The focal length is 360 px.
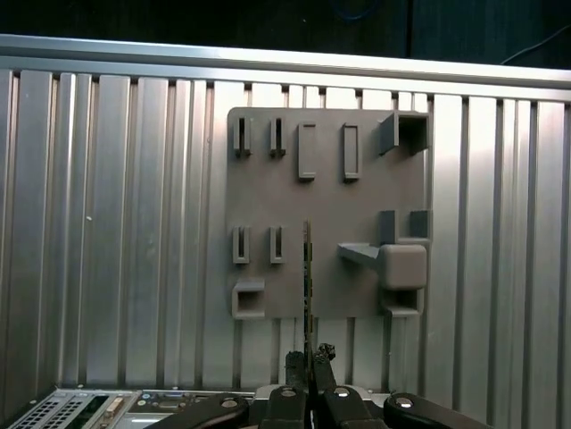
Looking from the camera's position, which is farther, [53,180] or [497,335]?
[497,335]

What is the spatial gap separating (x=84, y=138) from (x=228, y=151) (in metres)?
0.15

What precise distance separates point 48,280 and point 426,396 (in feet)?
1.36

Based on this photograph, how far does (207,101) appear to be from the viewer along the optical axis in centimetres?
37.0

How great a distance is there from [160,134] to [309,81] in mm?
166

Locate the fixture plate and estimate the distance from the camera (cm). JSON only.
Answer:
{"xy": [330, 197], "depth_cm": 36.8}

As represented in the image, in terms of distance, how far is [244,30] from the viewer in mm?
1196

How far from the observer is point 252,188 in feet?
1.19

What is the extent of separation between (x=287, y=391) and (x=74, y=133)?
358 millimetres

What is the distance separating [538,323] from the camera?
0.38m

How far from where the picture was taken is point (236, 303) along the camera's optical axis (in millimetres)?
329

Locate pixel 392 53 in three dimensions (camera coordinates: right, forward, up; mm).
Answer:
(377, 1228, 581)

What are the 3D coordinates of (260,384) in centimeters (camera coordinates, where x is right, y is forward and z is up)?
(-2.5, 36.8, -17.3)

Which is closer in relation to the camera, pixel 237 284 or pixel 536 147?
pixel 237 284

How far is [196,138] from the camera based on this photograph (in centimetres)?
36.6

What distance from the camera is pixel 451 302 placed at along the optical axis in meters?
0.38

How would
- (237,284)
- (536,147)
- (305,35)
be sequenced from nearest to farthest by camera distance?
(237,284)
(536,147)
(305,35)

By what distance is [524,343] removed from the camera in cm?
38.5
